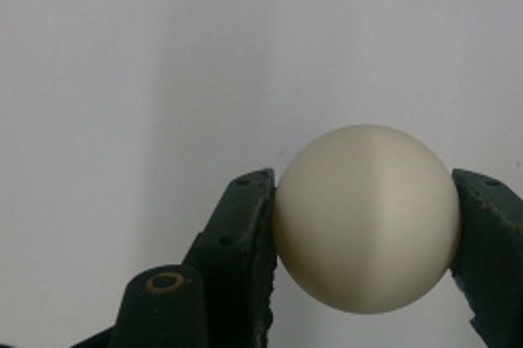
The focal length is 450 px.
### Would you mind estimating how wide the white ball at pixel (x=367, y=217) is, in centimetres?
3.4cm

